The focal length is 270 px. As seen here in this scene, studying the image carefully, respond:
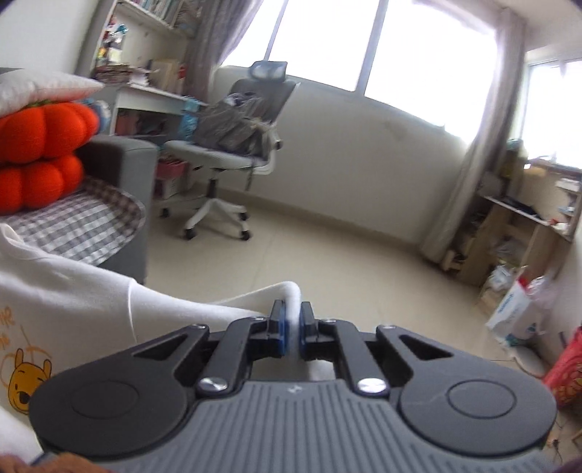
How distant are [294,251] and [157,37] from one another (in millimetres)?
1868

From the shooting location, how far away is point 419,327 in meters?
1.164

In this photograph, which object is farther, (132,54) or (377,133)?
(377,133)

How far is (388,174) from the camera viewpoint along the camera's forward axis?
6.592 feet

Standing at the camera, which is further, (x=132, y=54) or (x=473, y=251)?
(x=473, y=251)

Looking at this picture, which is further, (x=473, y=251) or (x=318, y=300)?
(x=473, y=251)

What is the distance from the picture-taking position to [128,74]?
92.7cm

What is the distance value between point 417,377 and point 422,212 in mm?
2288

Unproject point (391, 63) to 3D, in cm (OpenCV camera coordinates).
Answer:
(79.6, -142.7, 172.6)

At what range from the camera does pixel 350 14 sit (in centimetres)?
159.9

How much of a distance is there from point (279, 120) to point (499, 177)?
1915mm

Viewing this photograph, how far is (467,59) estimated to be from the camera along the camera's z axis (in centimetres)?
159.6

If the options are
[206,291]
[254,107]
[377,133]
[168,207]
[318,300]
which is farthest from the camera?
[377,133]

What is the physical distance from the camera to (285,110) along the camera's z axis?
191.7 cm

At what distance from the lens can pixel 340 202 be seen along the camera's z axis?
212.3cm

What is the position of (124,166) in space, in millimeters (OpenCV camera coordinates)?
(-444, -201, 600)

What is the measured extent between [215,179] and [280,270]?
67.8cm

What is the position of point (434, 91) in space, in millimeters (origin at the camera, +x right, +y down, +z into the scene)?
(1172, -1238, 1758)

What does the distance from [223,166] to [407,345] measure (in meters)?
1.333

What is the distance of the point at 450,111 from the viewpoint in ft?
5.893

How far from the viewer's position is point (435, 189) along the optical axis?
6.550 ft

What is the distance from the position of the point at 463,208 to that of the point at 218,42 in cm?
225.1

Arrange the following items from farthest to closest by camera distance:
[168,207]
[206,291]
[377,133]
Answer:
1. [377,133]
2. [168,207]
3. [206,291]
